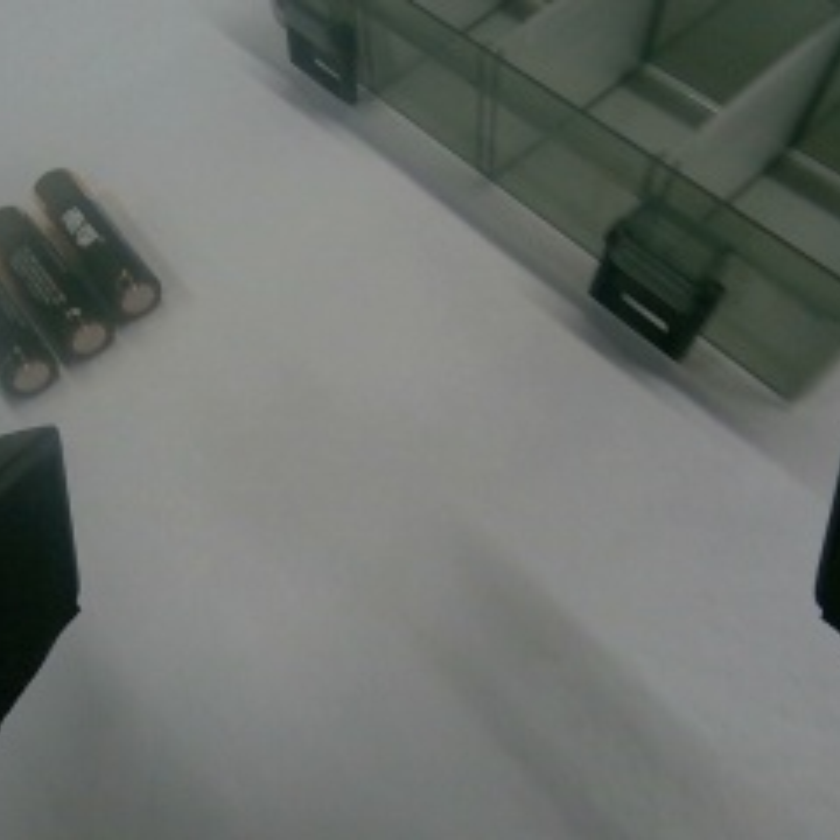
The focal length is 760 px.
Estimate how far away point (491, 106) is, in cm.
18.1
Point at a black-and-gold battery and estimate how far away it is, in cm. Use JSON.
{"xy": [57, 299], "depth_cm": 18.7}
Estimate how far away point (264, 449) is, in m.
0.178
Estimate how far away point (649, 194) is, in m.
0.155
